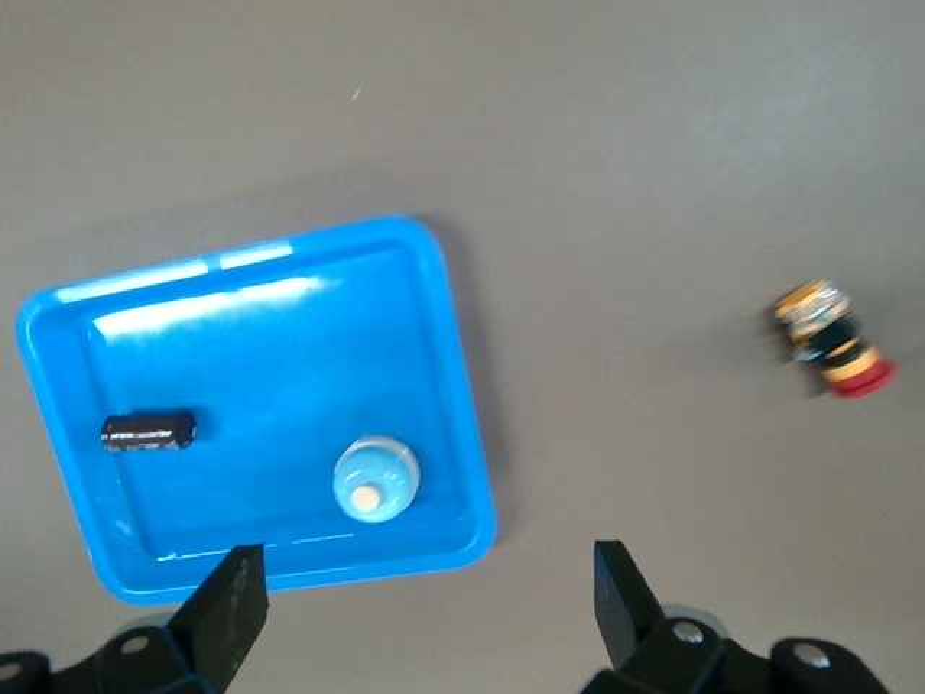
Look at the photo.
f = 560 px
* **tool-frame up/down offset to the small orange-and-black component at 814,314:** 5.9 centimeters up
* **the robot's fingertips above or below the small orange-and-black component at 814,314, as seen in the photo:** below
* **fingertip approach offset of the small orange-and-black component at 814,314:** 20.5 centimeters
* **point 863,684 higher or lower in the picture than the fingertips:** lower
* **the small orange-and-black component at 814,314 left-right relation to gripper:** right
